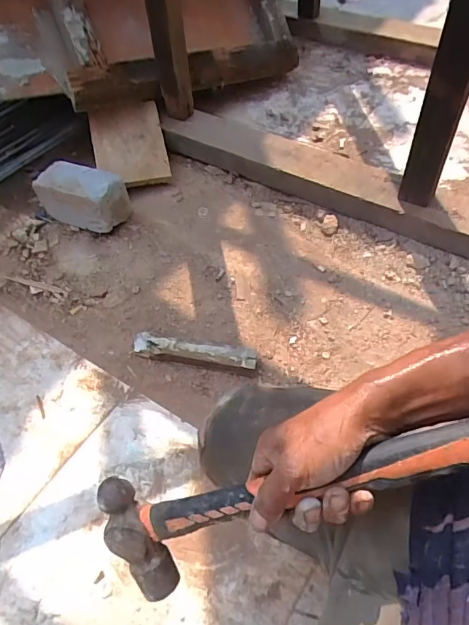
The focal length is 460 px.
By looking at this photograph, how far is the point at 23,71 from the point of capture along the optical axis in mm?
954

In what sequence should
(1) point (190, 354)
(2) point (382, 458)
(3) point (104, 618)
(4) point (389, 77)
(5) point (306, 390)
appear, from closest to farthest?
(2) point (382, 458)
(5) point (306, 390)
(3) point (104, 618)
(1) point (190, 354)
(4) point (389, 77)

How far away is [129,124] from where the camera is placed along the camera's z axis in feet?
3.454

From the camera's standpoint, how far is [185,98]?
1069 millimetres

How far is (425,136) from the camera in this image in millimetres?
915

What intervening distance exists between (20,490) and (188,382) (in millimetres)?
306

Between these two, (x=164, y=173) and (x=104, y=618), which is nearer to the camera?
(x=104, y=618)

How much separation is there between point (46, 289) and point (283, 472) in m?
0.727

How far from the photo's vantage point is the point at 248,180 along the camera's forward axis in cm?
104.7

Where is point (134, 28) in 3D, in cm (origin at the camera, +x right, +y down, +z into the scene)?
(-23.3, -66.5, 108.5)

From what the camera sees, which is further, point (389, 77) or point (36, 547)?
point (389, 77)

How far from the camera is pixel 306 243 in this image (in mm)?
1000

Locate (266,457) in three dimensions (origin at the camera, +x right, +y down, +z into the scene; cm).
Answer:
(2.6, 11.9, 38.3)

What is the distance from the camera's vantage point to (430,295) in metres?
0.910

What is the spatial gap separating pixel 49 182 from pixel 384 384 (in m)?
0.845

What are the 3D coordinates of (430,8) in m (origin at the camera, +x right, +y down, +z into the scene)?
(0.685, -1.064, 1.625)

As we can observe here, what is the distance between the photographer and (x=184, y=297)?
0.923 metres

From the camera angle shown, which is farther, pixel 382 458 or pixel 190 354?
pixel 190 354

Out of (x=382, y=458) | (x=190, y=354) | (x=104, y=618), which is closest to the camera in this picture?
(x=382, y=458)

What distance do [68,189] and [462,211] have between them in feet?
2.648

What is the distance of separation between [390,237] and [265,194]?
11.28 inches

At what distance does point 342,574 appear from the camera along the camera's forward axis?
405 mm

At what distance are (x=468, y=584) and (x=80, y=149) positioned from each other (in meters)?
1.103
